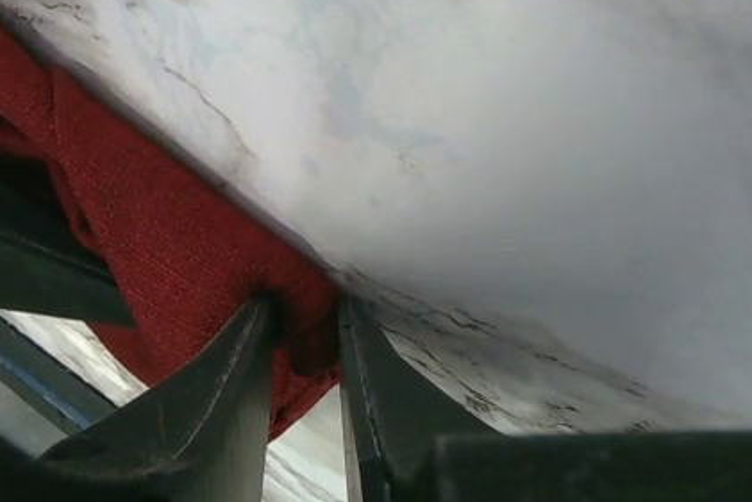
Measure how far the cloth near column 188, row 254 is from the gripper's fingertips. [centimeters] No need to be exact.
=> 3cm
